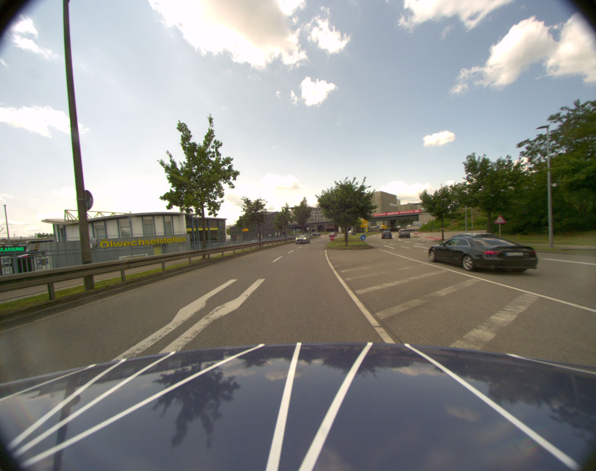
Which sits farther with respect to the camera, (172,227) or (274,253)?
(172,227)

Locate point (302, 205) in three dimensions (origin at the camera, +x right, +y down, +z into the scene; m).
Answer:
(1.15, -6.85, 48.03)

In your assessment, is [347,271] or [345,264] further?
[345,264]

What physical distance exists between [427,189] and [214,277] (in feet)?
114

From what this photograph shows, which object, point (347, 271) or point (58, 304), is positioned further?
point (347, 271)

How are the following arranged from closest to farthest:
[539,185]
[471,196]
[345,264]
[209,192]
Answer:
[345,264]
[209,192]
[471,196]
[539,185]

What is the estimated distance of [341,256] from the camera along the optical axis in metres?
15.1

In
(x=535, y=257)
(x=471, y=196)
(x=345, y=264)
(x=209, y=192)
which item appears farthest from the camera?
(x=471, y=196)

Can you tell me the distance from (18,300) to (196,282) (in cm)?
449

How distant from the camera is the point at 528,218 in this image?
24830 mm

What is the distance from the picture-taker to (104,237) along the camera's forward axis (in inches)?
971

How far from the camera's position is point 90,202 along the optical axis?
20.4ft

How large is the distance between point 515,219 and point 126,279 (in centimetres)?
4143

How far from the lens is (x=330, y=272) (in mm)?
9023

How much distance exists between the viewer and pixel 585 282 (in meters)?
5.27

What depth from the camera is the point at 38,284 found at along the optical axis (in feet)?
15.6

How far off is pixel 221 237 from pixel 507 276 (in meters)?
43.2

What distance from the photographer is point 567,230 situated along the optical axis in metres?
22.8

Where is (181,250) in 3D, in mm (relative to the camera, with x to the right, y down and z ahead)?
(-8577, 1140, 15474)

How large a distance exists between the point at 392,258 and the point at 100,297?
13396 millimetres

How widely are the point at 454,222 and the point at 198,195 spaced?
235 feet

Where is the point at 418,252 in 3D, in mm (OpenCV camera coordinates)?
(9483, 1378, 16429)

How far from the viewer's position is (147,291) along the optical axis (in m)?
6.72
